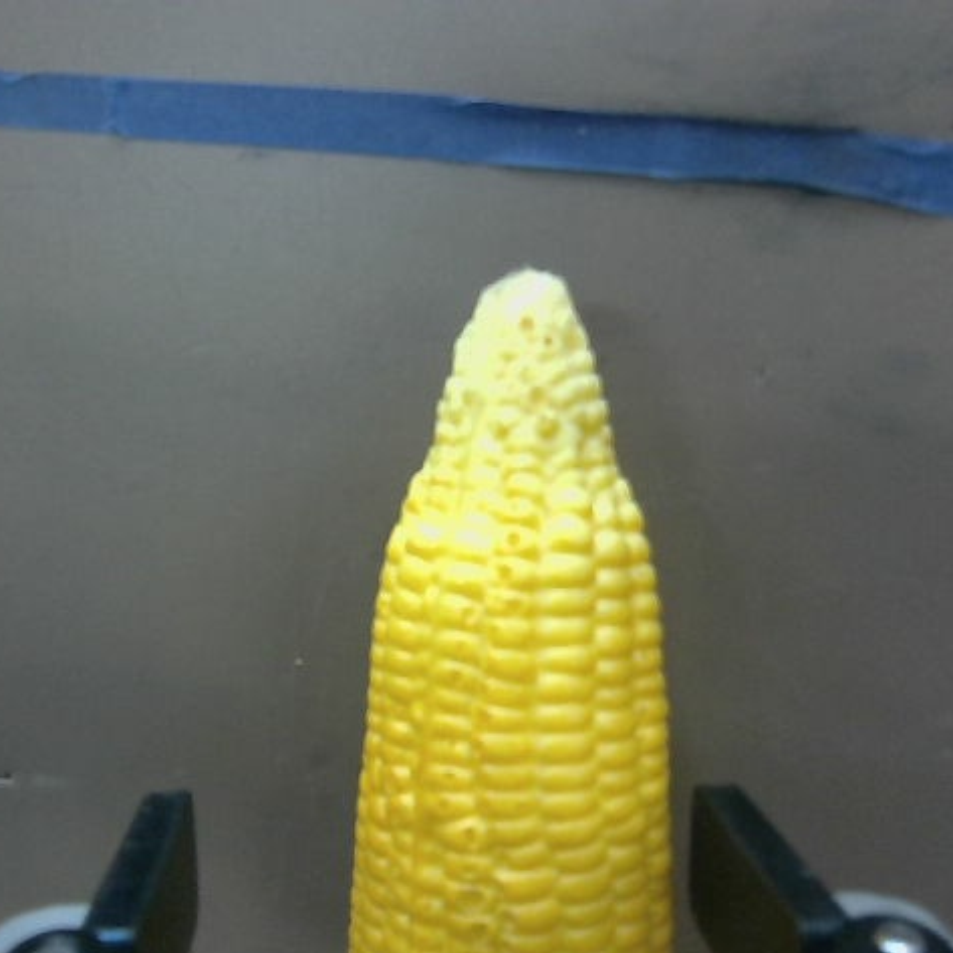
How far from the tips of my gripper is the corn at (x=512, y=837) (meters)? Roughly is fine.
Right now, the corn at (x=512, y=837) is 0.04 m from the gripper tips.
